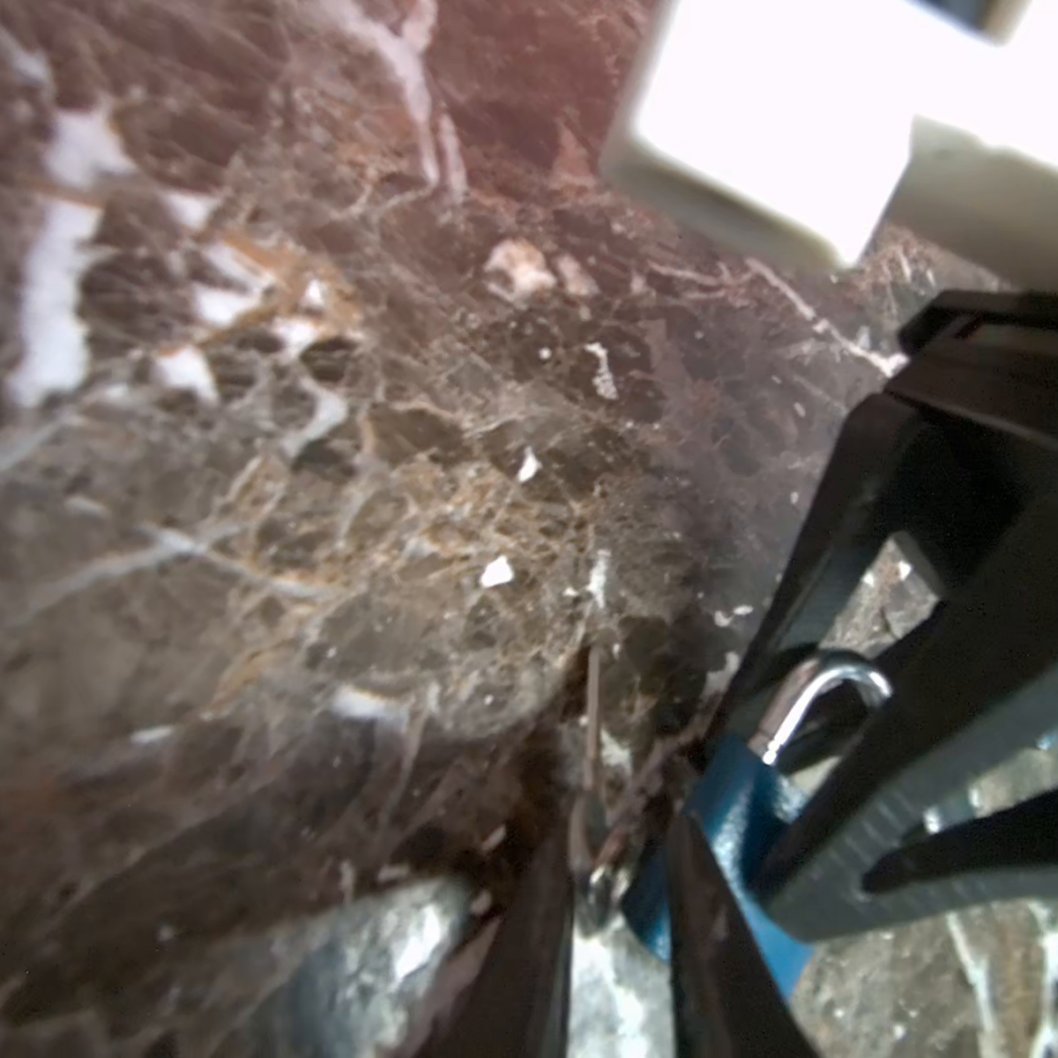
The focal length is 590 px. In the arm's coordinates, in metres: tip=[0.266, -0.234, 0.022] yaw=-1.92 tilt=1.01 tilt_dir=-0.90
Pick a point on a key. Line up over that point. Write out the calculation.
Key: pixel (592, 805)
Going straight down, the gripper lands at: (568, 844)
Error right in the picture ≈ 0.004 m
Error up in the picture ≈ 0.006 m
Picture right, in the arm's axes = (cos(yaw), sin(yaw)) = (cos(-1.92), sin(-1.92)) = (-0.342, -0.940)
Picture up, in the arm's axes = (-sin(yaw), cos(yaw)) = (0.940, -0.342)
Move = error right · picture right + error up · picture up = 0.004 · (-0.342, -0.940) + 0.006 · (0.940, -0.342) = (0.004, -0.006) m
Target = tip + move = (0.266, -0.234) + (0.004, -0.006) = (0.270, -0.240) m
Distance to move = √(0.004² + (-0.006)²) = 0.007 m
Lined up before moving (within 0.02 m)? 0.007 < 0.02, so yes
